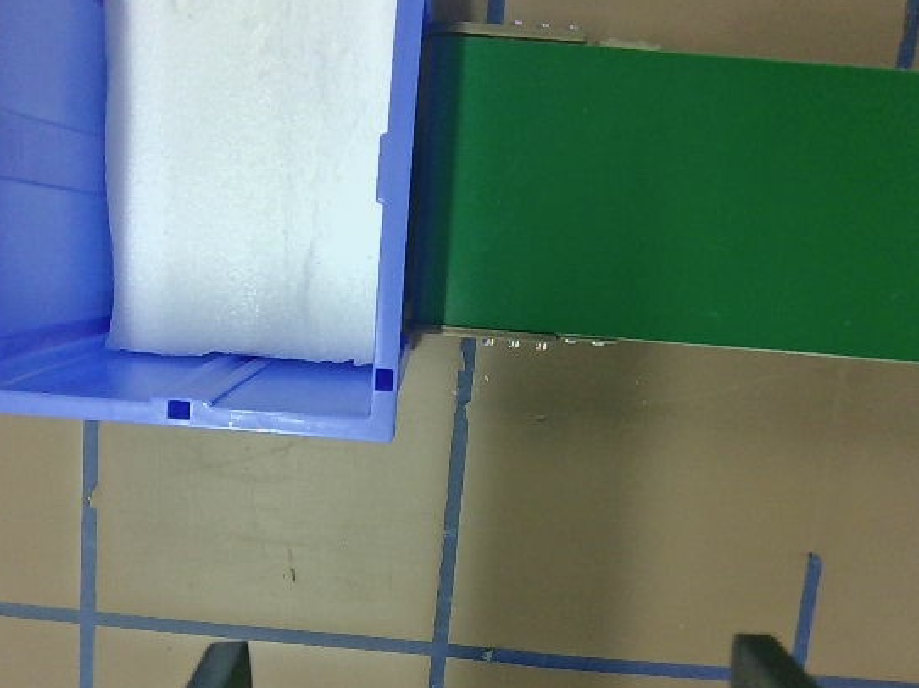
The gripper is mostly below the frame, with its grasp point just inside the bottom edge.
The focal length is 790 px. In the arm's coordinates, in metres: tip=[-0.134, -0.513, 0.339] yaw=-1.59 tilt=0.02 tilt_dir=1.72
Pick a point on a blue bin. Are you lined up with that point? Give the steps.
Blue bin: at (39, 271)
Going straight down, the gripper lands at: (457, 402)
Error right in the image ≈ -0.213 m
Error up in the image ≈ 0.087 m
Image right, in the arm's axes = (cos(yaw), sin(yaw)) = (cos(-1.59), sin(-1.59)) = (-0.019, -1.000)
Image up, in the arm's axes = (-sin(yaw), cos(yaw)) = (1.000, -0.019)
Move = error right · image right + error up · image up = -0.213 · (-0.019, -1.000) + 0.087 · (1.000, -0.019) = (0.091, 0.211) m
Goal = tip + move = (-0.134, -0.513) + (0.091, 0.211) = (-0.043, -0.302) m
Distance to move = √(0.091² + 0.211²) = 0.230 m
Lined up (within 0.02 m)? 0.230 ≥ 0.02, so no
